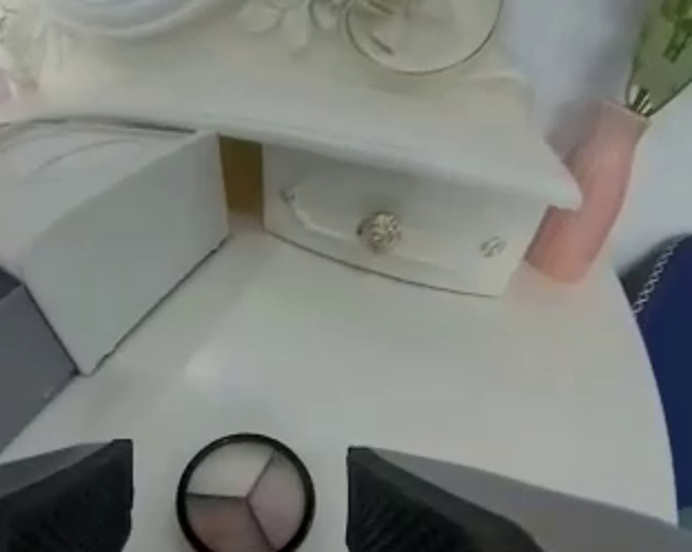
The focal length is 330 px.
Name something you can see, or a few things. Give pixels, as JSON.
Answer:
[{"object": "round eyeshadow compact", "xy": [242, 499]}]

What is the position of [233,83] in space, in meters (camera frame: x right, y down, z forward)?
(-0.091, -0.176, 0.266)

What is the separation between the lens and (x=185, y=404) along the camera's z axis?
0.457 ft

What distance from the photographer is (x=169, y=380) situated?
14.7 centimetres

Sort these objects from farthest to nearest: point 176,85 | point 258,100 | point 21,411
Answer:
1. point 176,85
2. point 258,100
3. point 21,411

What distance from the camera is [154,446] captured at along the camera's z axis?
12.1cm

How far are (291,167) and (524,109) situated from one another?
0.637 ft

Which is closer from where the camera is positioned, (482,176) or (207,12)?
(482,176)

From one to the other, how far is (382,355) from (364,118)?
0.142m

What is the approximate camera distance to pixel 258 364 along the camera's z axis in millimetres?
164

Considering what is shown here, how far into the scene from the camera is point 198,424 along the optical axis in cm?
13.4

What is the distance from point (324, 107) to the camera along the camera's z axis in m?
0.216

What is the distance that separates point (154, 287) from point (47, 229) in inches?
2.95

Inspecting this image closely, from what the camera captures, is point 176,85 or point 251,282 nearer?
point 251,282

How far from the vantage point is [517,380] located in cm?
18.3

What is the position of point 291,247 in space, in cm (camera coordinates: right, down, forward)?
(-3.8, -2.1, 23.9)

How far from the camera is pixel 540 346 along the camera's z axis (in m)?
0.205

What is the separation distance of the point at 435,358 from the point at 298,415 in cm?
8.2
